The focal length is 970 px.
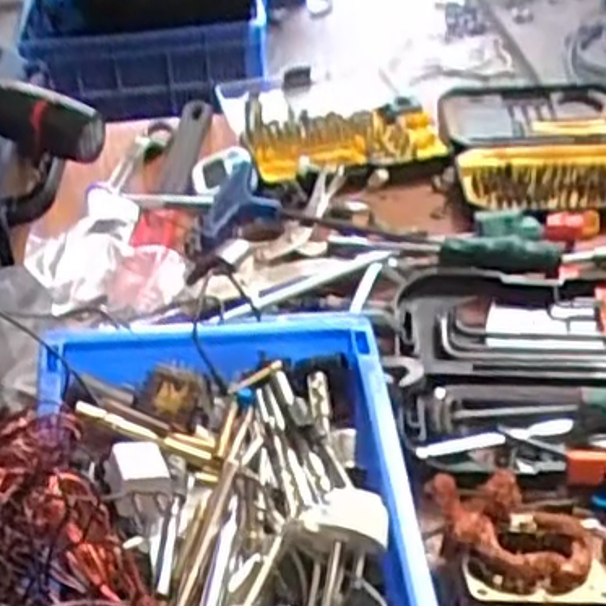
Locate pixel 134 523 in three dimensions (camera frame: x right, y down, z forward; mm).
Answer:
(-93, 121, 524)

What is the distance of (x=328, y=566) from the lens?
51.2 cm

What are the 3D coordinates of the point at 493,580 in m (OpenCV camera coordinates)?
(0.106, 0.155, 0.539)

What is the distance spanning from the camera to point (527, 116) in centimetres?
101.6

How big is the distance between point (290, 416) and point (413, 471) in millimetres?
120

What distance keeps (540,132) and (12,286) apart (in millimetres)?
547

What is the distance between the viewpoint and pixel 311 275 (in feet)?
2.700

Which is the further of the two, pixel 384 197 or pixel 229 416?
pixel 384 197

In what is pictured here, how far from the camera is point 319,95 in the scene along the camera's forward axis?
3.618 feet

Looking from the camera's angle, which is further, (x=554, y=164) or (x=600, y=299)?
(x=554, y=164)

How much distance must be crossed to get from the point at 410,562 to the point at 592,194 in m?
0.511

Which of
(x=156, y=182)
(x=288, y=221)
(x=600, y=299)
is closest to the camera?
(x=600, y=299)

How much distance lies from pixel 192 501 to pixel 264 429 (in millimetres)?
63

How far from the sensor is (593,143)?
98.5 cm

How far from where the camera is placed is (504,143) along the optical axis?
0.980 metres

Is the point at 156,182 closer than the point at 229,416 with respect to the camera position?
No

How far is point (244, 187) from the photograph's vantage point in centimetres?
88.2

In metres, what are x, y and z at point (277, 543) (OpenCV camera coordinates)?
(-0.014, 0.128, 0.512)

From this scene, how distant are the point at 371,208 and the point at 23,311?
0.344 m

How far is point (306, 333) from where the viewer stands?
640 millimetres

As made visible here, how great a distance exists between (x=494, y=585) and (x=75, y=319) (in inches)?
14.77

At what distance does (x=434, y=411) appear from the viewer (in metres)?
0.688

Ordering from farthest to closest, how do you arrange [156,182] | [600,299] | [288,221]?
[156,182] → [288,221] → [600,299]
